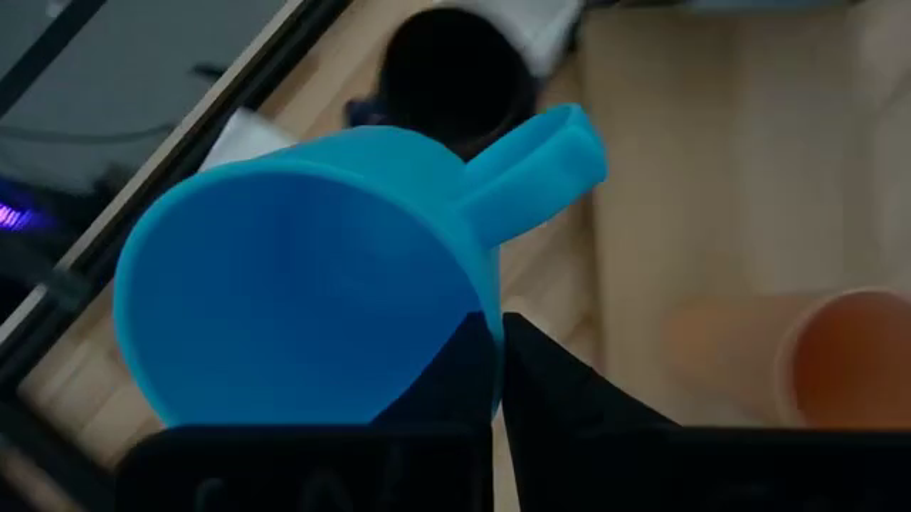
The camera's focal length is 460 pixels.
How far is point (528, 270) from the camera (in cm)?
36.5
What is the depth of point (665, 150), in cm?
33.2
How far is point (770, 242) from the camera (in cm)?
32.6
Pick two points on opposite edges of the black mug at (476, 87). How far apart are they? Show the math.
Actual span ≈ 8.6 cm
Edges: (383, 59), (534, 106)
Span in the image = √((534 − 383)² + (106 − 59)²) = 158 px
